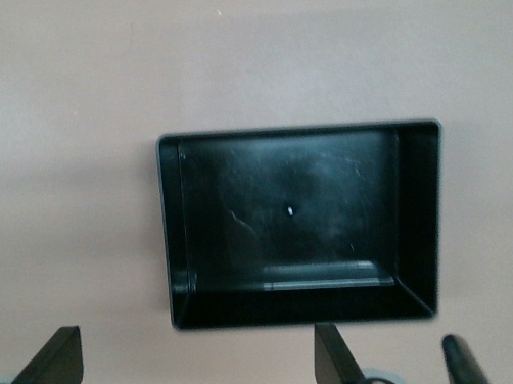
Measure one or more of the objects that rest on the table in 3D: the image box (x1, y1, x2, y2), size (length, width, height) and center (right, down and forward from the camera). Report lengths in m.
- black plastic tray: [157, 121, 440, 329]; [0.335, 0.245, 0.079]; [0.048, 0.040, 0.526] m

